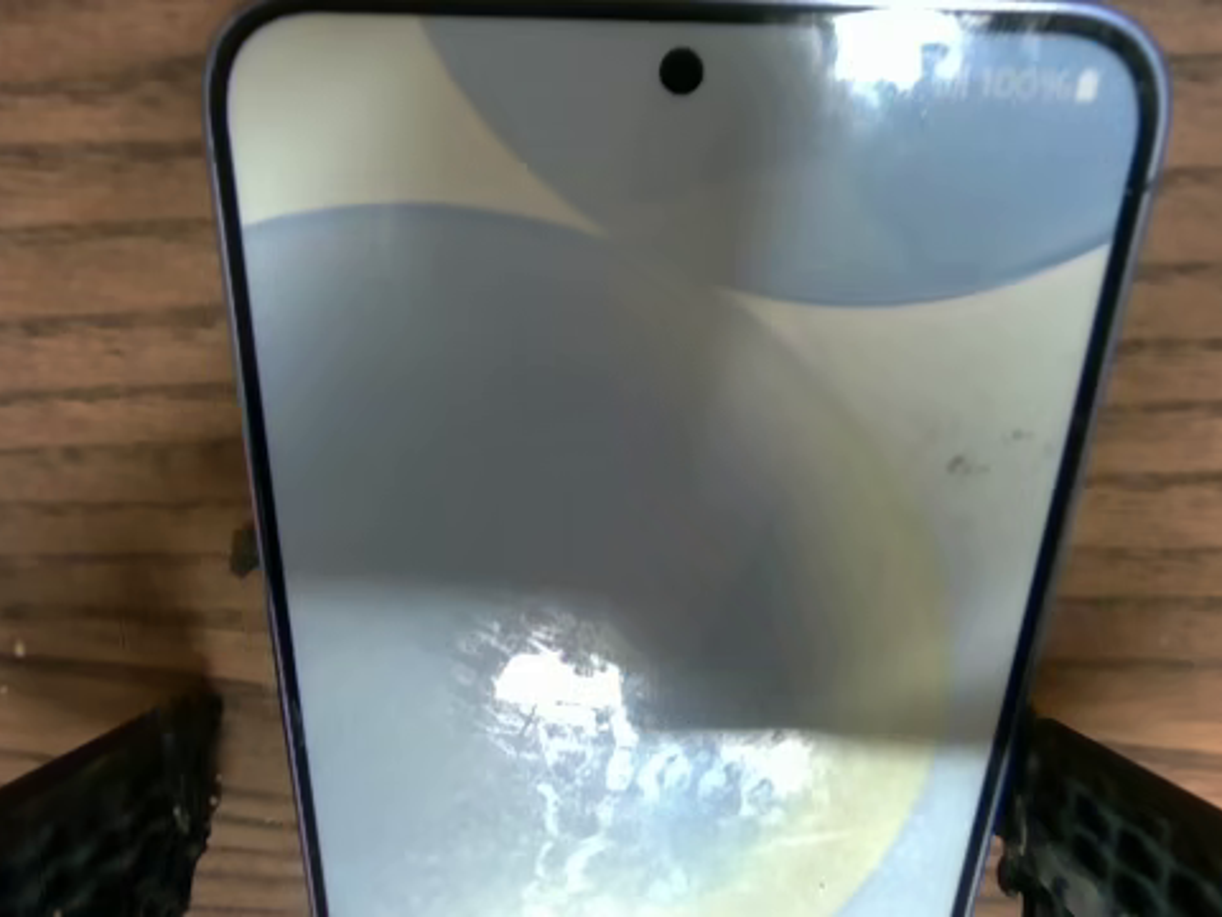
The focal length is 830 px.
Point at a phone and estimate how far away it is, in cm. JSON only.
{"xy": [678, 258], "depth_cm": 6.8}
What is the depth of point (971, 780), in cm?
8.7
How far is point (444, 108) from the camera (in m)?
0.065
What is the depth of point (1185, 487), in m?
0.084
